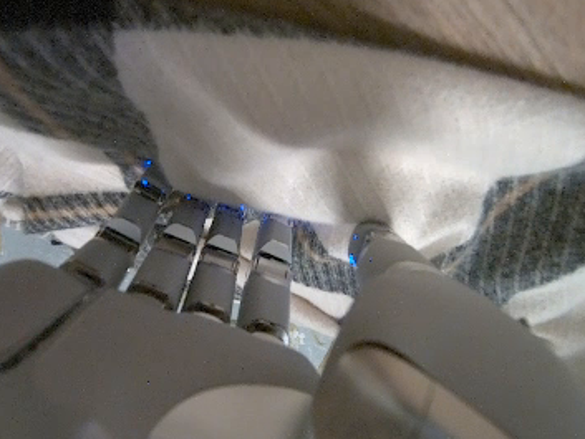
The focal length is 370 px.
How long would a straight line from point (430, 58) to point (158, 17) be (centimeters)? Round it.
About 7 cm
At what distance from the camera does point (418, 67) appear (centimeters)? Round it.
About 10 cm
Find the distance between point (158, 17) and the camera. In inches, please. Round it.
About 3 in
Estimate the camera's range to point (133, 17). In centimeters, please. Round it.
About 9 cm
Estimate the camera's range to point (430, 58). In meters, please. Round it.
About 0.10 m
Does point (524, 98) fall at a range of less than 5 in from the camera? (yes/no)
Yes
